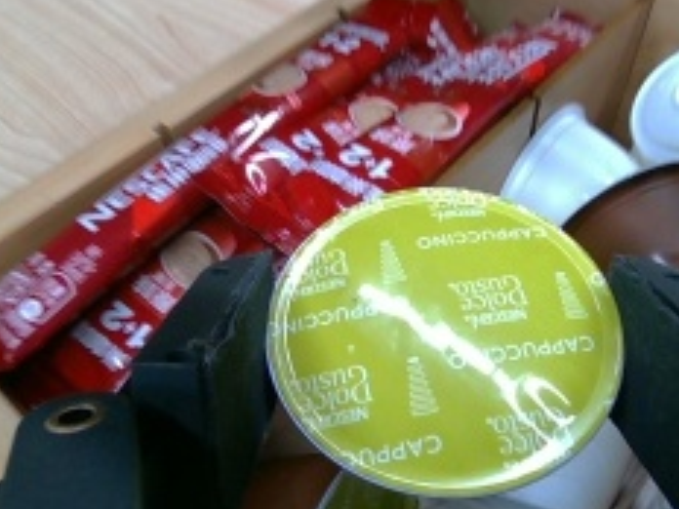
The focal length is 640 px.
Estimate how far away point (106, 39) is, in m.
0.323
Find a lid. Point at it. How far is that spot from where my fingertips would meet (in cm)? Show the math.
Where the fingertips would meet: at (438, 317), depth ≈ 11.2 cm
Lid: at (446, 326), depth ≈ 8.7 cm
Forward = object depth - fingertip depth = 8.7 - 11.2 = -2.5 cm
Right of the fingertips ≈ -0.1 cm
Down from the fingertips ≈ 0.0 cm
Distance = √(forward² + right² + down²) = √((-2.5)² + (-0.1)² + 0.0²) = 2.5 cm
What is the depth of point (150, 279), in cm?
15.6
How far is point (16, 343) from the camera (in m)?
0.130
